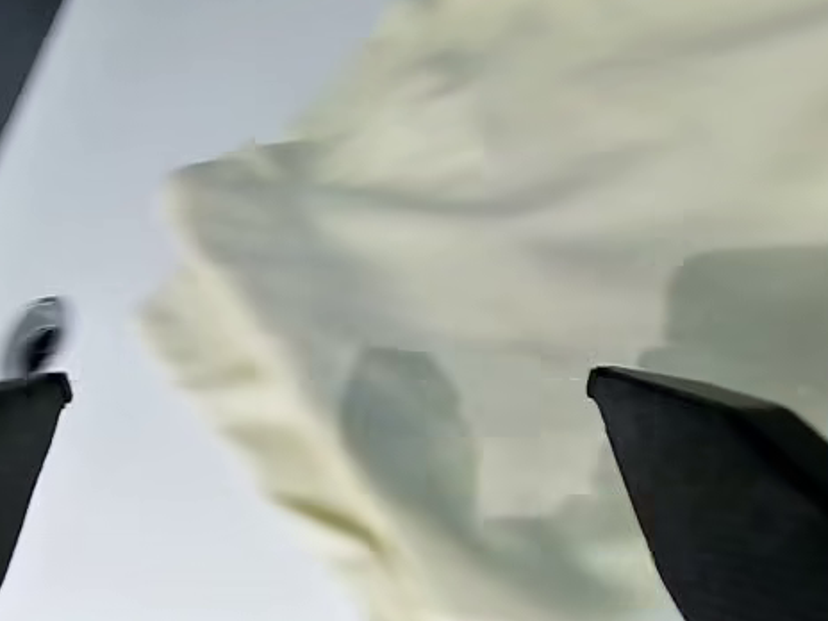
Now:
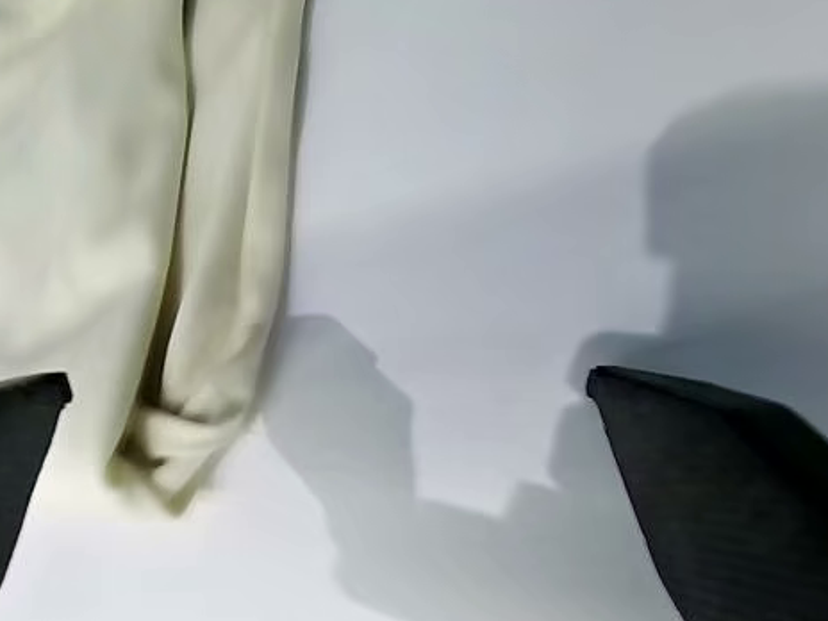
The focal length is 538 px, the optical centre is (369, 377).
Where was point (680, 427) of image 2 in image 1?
on the gripper
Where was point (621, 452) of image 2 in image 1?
on the gripper
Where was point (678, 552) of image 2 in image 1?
on the gripper
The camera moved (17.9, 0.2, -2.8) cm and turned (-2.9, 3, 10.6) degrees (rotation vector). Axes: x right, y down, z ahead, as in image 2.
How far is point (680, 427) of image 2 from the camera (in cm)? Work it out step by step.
Match in image 1: it moves with the camera, so can't triangulate
Estimated depth ≈ 7.4 cm
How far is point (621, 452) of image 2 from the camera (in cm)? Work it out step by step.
Match in image 1: it moves with the camera, so can't triangulate
Estimated depth ≈ 8.9 cm
